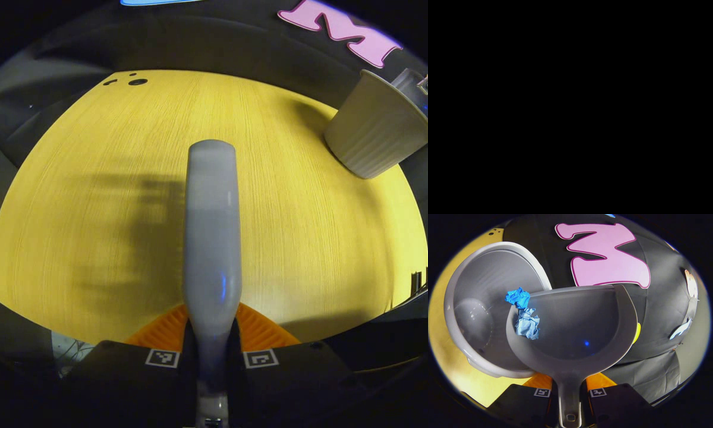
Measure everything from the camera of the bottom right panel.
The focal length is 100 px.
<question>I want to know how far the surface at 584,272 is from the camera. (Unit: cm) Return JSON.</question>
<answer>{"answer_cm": 29.6}</answer>
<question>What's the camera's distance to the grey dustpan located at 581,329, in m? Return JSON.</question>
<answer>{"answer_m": 0.156}</answer>
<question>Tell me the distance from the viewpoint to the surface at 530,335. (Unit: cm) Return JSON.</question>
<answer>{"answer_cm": 15.5}</answer>
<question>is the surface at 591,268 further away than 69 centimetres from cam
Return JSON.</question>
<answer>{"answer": false}</answer>
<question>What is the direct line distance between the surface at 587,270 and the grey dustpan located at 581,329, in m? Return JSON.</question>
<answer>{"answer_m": 0.260}</answer>
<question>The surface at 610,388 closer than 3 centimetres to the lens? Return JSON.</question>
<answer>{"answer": false}</answer>
